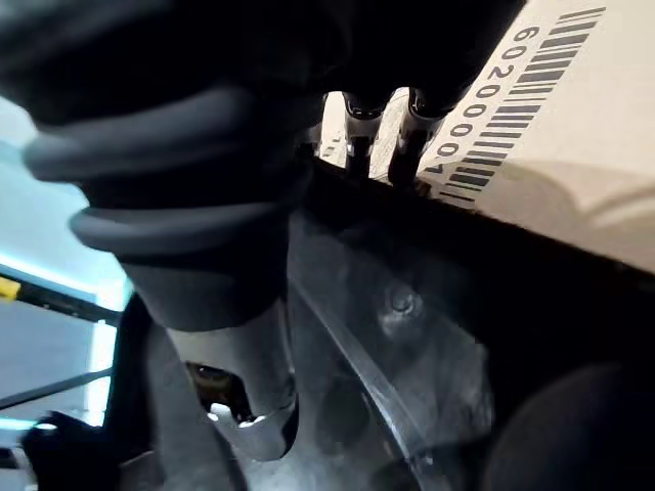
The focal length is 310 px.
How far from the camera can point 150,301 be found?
0.207 feet

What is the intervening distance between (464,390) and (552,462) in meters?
0.028

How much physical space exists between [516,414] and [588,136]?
94 mm

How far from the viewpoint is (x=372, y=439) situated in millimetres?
113

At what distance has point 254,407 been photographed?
7.0 centimetres

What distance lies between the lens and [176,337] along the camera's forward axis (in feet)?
0.220

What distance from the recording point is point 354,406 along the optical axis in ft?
0.399

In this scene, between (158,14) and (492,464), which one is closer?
(158,14)

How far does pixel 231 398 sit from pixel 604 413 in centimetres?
9.3

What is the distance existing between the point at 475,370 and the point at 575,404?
27 mm

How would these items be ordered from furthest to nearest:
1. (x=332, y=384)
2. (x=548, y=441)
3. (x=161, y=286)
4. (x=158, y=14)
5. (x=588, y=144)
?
(x=332, y=384)
(x=588, y=144)
(x=548, y=441)
(x=161, y=286)
(x=158, y=14)

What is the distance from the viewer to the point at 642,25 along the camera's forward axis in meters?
0.104

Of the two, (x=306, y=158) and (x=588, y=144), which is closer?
(x=306, y=158)

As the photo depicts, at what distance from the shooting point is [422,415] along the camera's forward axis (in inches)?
4.21

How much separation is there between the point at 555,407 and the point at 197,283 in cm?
9.8

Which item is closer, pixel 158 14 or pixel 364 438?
pixel 158 14

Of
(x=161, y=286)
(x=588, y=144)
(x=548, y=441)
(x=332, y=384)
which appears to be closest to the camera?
(x=161, y=286)

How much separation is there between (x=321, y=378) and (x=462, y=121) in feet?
0.443

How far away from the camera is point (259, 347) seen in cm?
6.6

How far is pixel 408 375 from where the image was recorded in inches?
4.57

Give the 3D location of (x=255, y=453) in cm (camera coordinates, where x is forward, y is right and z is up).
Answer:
(8.2, -1.7, -5.3)

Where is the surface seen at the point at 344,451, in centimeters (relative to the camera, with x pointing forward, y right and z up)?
(11.8, 0.9, -7.5)

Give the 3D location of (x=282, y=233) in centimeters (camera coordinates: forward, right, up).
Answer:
(6.2, -0.7, 0.5)
